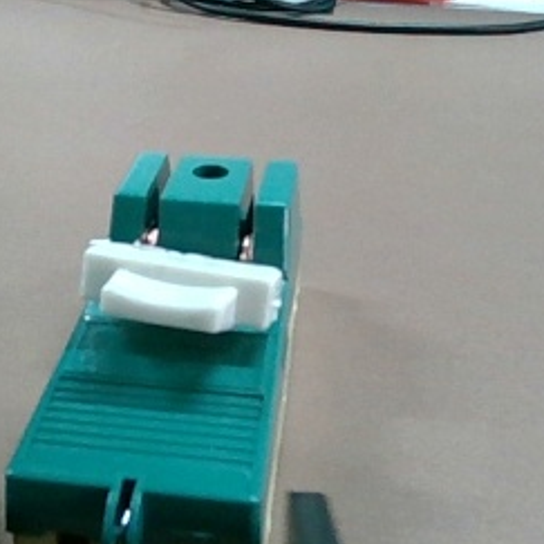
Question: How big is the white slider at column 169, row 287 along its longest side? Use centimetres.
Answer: 3.8 centimeters

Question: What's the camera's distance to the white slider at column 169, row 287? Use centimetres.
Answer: 16.3 centimeters

